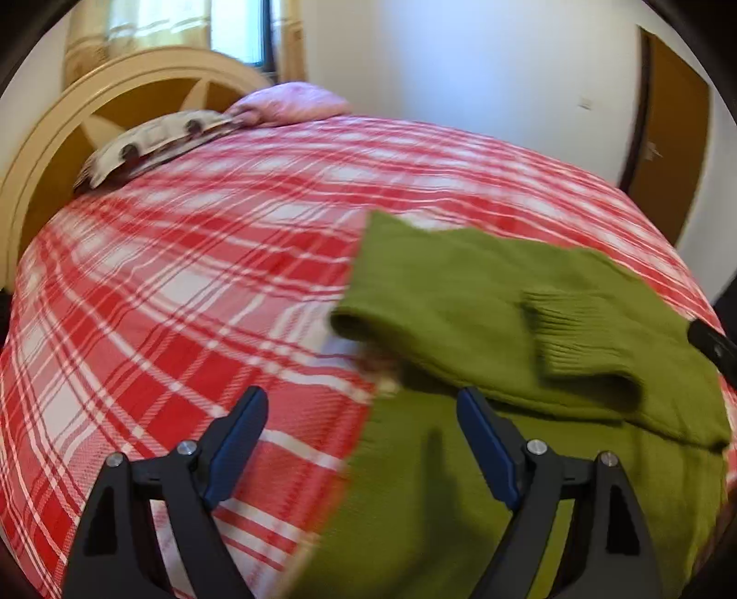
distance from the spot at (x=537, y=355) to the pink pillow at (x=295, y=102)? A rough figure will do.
About 51 in.
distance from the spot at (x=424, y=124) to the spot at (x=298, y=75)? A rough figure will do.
About 39 in.
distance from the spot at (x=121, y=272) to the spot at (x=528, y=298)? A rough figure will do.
About 16 in.
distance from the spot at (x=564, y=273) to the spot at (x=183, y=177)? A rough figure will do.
About 28 in.
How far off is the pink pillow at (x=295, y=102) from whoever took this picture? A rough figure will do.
About 37 in.
